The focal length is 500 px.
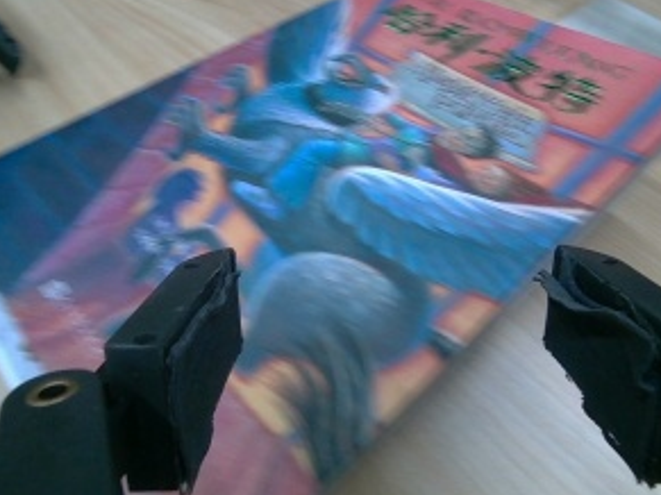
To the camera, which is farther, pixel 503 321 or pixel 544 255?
pixel 503 321

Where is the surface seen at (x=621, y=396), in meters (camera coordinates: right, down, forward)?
(0.044, 0.023, 0.072)

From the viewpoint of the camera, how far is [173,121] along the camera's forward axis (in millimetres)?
197

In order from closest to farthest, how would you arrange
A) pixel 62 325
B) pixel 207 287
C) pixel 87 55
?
pixel 207 287 → pixel 62 325 → pixel 87 55

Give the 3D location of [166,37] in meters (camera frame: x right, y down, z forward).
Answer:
(-0.100, -0.129, 0.306)

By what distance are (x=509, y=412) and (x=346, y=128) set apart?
12.5cm

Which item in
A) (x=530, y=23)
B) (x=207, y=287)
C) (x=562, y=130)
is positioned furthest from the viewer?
(x=530, y=23)

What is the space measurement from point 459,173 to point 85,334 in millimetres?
132

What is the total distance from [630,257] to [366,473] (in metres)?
0.154

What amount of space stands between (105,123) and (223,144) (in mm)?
48

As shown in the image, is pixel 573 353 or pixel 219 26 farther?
pixel 219 26

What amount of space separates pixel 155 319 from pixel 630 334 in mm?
68

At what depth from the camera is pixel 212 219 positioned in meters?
0.169

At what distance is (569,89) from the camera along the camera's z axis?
197 mm

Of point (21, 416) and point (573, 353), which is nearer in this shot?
point (21, 416)

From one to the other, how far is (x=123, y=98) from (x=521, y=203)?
16.1 cm

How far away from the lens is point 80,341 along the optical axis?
0.143 metres

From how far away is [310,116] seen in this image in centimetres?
19.8

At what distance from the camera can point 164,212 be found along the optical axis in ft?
0.561

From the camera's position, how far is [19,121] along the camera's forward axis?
26.3 centimetres

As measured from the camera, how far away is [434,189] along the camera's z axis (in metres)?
0.172

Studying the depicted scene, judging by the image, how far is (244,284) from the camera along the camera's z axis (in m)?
0.154

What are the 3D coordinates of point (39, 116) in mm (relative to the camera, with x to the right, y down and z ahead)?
(-153, -69, 266)
